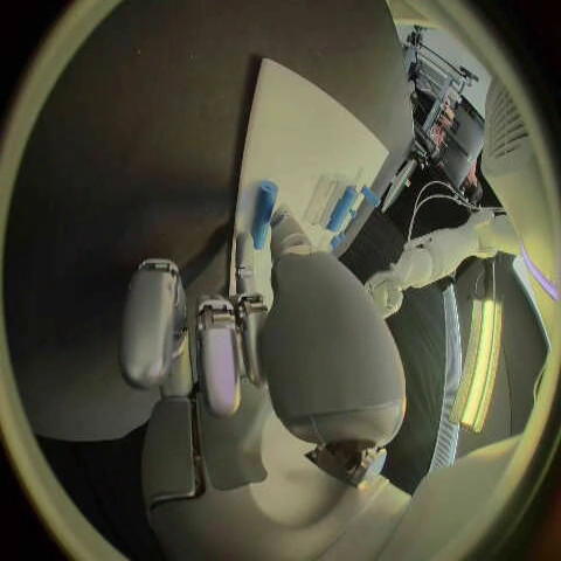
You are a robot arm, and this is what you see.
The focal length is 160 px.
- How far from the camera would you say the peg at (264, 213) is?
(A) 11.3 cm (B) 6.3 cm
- A
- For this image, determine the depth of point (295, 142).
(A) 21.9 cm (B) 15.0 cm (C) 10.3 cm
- C
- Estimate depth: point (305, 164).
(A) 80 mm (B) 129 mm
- B
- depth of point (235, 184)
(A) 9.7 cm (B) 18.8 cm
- A
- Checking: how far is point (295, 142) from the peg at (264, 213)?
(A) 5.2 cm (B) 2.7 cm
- A
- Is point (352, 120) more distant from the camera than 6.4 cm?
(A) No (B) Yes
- B
